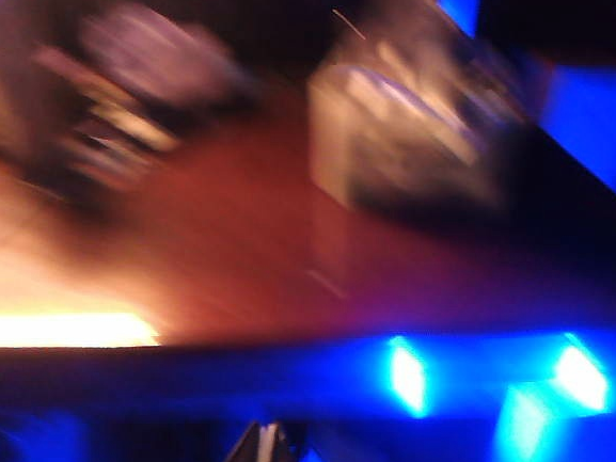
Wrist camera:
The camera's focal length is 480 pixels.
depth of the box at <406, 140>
38.6 centimeters.
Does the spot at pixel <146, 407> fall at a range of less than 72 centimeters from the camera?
yep
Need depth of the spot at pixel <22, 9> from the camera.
Depth: 40.5 centimeters.
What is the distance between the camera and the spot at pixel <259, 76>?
The spot at pixel <259, 76> sits about 73.0 centimeters away.
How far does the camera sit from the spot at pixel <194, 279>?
33.8 centimeters from the camera.
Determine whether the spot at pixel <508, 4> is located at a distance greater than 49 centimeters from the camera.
yep
